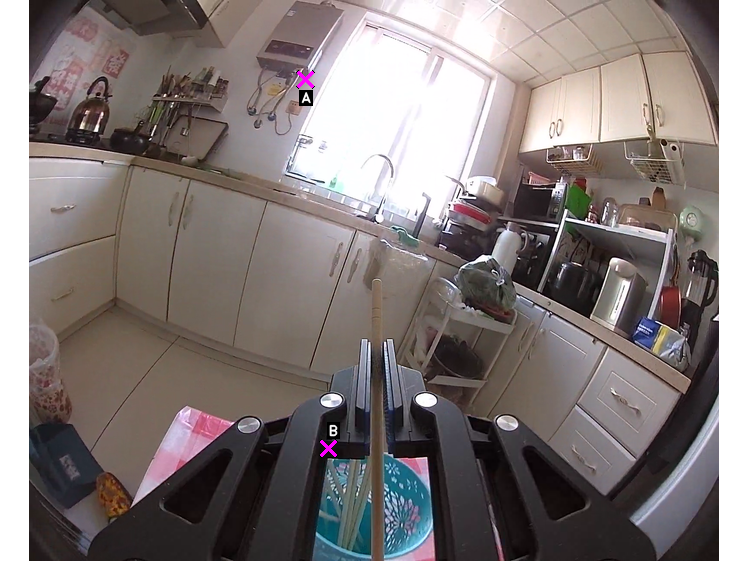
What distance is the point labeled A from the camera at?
About 49 in

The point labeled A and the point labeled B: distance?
About 70 in

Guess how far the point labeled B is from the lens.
About 3 in

